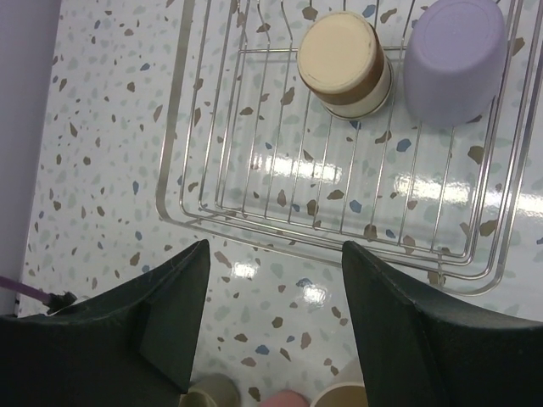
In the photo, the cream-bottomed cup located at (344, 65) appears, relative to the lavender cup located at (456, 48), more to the left.
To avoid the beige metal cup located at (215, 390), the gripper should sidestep right.
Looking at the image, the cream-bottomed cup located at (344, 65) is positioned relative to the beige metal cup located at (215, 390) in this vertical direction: up.
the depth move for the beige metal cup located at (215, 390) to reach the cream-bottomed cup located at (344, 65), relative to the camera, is closer
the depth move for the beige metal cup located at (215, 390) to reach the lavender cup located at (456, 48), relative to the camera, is closer
